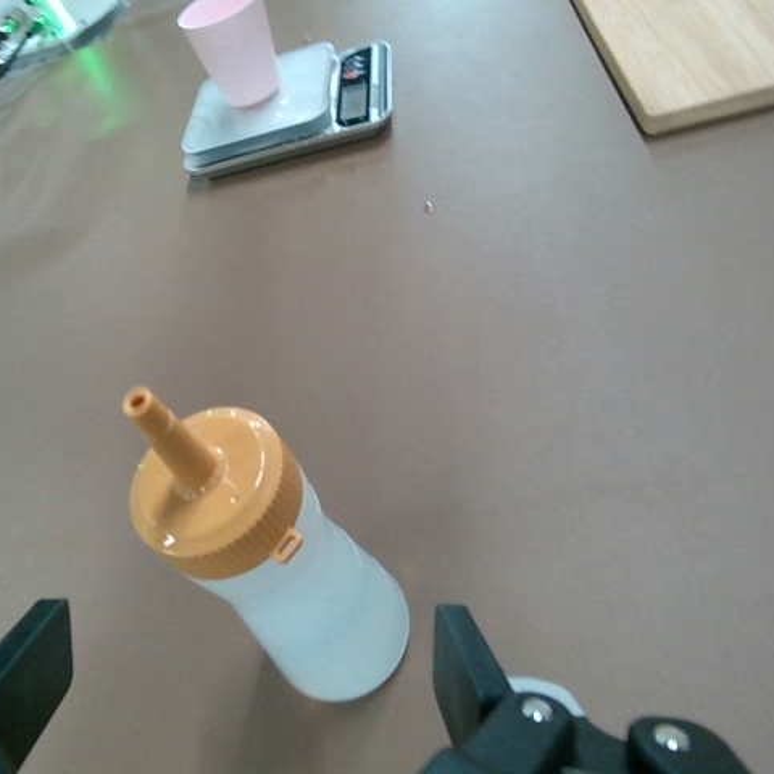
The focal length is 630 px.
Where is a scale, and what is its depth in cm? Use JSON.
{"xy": [332, 100], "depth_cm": 57.7}
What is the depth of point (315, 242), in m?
0.50
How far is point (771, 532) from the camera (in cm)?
27.2
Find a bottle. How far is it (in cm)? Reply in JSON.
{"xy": [224, 503], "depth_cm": 18.2}
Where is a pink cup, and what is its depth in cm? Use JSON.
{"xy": [228, 31], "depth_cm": 52.6}
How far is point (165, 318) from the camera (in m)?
0.50
